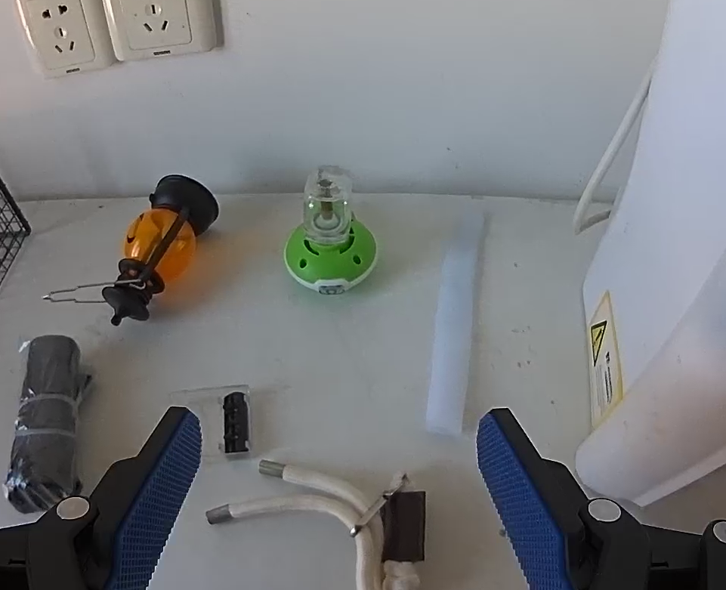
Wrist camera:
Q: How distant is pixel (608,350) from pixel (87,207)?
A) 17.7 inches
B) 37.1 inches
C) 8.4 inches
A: A) 17.7 inches
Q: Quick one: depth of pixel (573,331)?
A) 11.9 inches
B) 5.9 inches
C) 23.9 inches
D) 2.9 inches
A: A) 11.9 inches
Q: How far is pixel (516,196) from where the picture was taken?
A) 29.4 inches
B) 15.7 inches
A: B) 15.7 inches
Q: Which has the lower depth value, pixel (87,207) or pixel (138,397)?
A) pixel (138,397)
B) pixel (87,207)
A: A) pixel (138,397)
